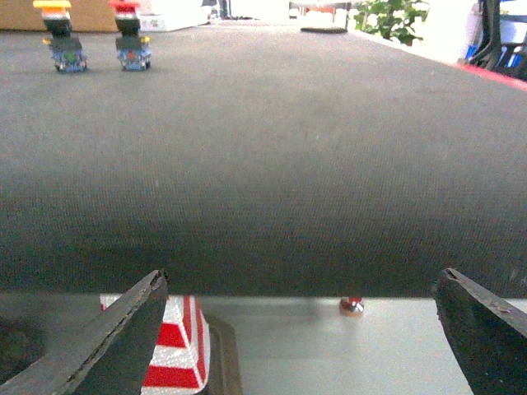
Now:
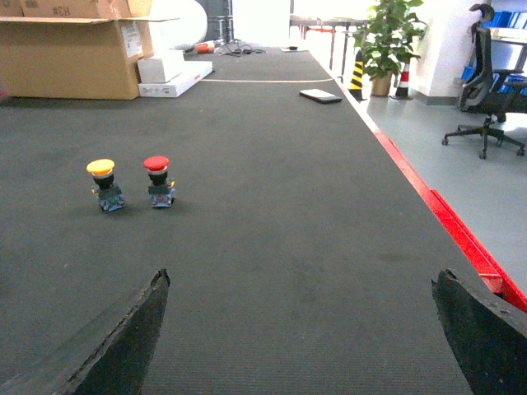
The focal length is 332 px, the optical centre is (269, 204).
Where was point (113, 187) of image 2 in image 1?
[70, 37]
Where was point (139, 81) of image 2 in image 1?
hidden
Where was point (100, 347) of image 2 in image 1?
on the gripper
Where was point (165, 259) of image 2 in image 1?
[128, 93]
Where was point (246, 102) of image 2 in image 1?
[242, 33]
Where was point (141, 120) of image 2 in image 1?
hidden
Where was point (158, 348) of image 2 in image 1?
[100, 142]
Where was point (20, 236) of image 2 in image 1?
out of view
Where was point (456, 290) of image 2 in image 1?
on the gripper
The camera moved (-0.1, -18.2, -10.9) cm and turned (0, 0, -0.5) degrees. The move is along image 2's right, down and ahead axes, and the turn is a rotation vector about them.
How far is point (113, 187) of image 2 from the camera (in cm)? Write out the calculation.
Match in image 1: (70, 37)
Lens distortion: small
Without the rotation = (70, 37) rotated by (0, 0, 0.5) degrees = (71, 35)
Parallax in y = 35 − 187 = -152 px
Pixels from centre = 35 − 204 = -169 px
Depth = (focal length × move down − pixels from centre × move ahead) ÷ parallax = (332 × (-18.2) − (-169) × (-10.9)) ÷ (-152) = (-6042.4 − 1842.1) ÷ (-152) = -7884.5 ÷ (-152) = 51.9 cm
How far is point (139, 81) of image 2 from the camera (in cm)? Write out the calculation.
Match in image 1: hidden, so can't triangulate
Depth ≈ 117.4 cm
